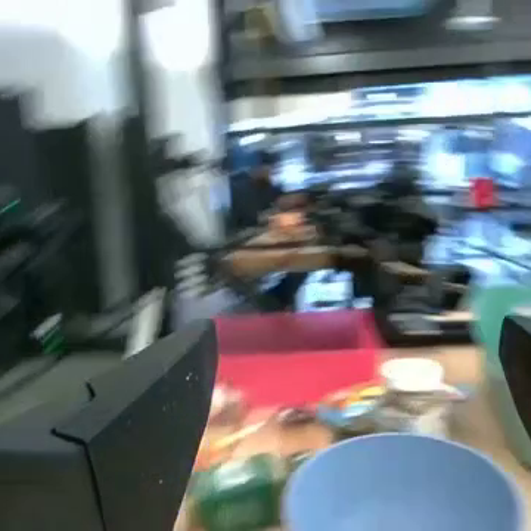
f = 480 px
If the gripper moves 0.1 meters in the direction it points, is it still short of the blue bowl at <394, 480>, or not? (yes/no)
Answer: yes
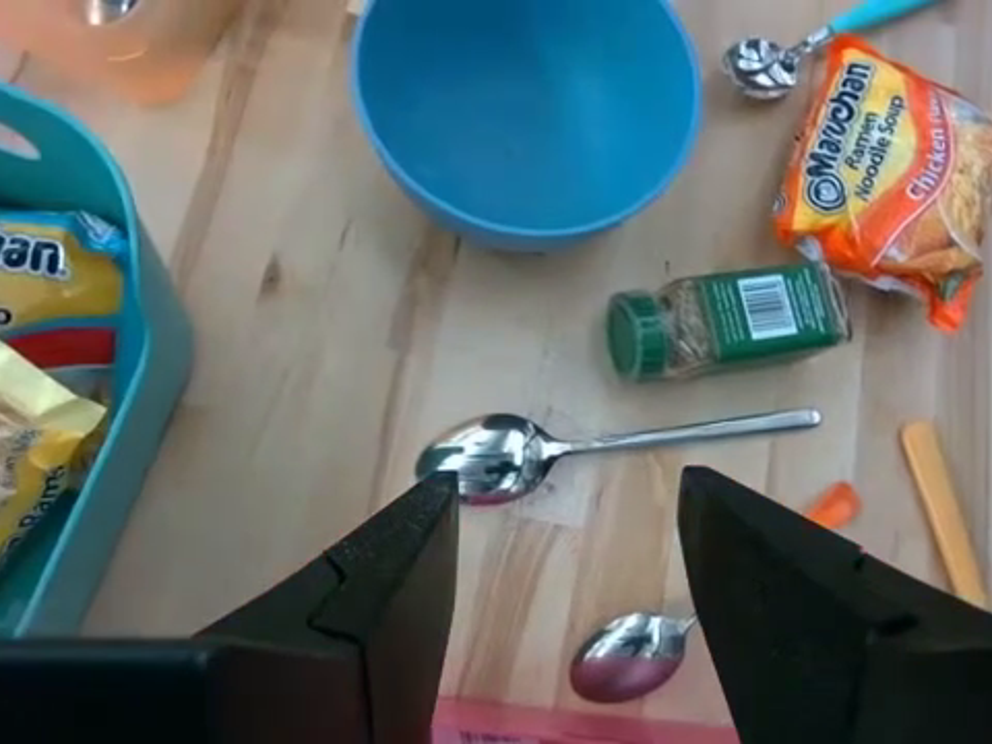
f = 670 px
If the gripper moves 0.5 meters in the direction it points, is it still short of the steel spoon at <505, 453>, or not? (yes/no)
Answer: no
